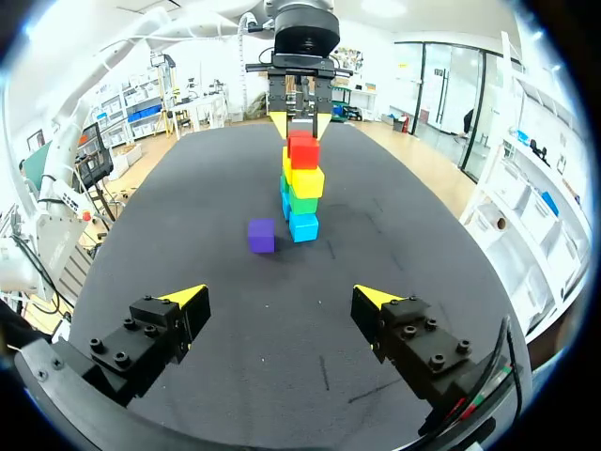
Could you estimate how far the surface at [378, 356] is from the camera? (in inches)
Answer: 2.5 inches
Distance from camera: which is greater, the surface at [324, 307] or the surface at [262, 375]?
Answer: The surface at [324, 307]
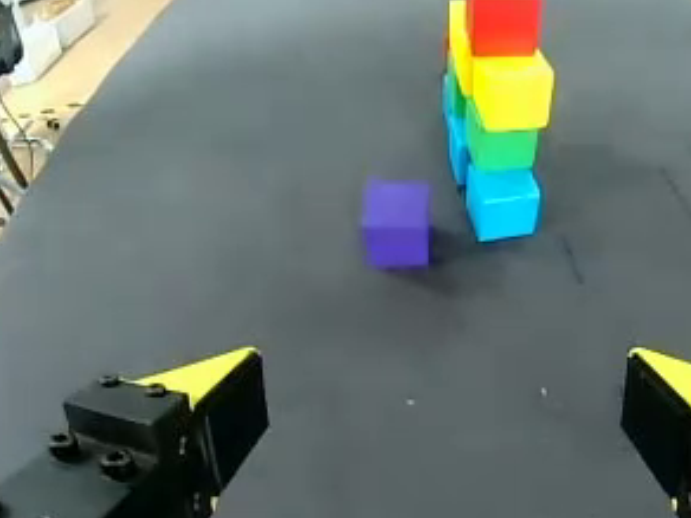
Could you estimate how far the surface at [448, 455] is from the camera? (in inches)
Answer: 7.2 inches
Distance from camera: which is greater, the surface at [372, 363] or the surface at [107, 445]?
Answer: The surface at [372, 363]
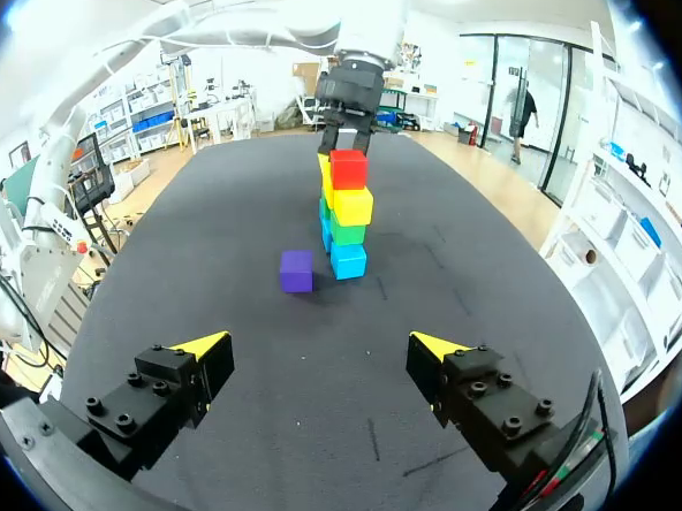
Could you estimate how far the surface at [275, 128] is from the camera? (in inches)
Answer: 138.9 inches
Distance from camera: which is greater, the surface at [173, 281] or the surface at [402, 203]?
Answer: The surface at [402, 203]
